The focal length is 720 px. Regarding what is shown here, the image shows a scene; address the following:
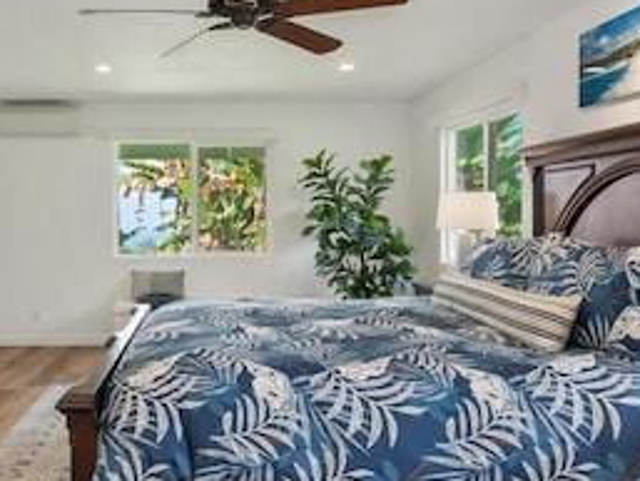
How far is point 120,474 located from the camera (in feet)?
6.34

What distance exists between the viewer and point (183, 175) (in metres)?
6.68

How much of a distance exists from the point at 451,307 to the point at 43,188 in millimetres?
4377

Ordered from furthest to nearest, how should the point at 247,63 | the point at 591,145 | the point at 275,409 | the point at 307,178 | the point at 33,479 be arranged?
the point at 307,178
the point at 247,63
the point at 591,145
the point at 33,479
the point at 275,409

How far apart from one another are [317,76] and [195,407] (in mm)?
3901

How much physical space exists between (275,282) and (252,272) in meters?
0.23

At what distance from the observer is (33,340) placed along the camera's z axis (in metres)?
6.37

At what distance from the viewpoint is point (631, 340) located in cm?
247

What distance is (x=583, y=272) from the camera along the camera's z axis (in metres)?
2.88

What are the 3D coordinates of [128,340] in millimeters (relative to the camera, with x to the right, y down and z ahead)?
(-785, 404, 2816)

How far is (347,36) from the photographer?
4349mm

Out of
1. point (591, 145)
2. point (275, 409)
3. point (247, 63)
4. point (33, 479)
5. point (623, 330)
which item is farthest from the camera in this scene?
point (247, 63)

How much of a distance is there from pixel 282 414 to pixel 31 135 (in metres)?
5.12

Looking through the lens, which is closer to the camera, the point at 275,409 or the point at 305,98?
the point at 275,409

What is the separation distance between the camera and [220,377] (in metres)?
2.08

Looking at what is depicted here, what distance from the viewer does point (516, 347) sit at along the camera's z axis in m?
2.66

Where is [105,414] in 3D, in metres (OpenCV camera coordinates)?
(-0.63, 0.51, 2.02)

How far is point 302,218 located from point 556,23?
3083mm

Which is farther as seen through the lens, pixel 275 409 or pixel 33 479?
pixel 33 479

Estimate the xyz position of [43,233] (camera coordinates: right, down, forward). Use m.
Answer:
(-2.58, -0.07, 6.39)

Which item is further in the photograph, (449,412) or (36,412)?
(36,412)

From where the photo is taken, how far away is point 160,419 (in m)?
1.98

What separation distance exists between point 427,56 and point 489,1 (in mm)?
1155
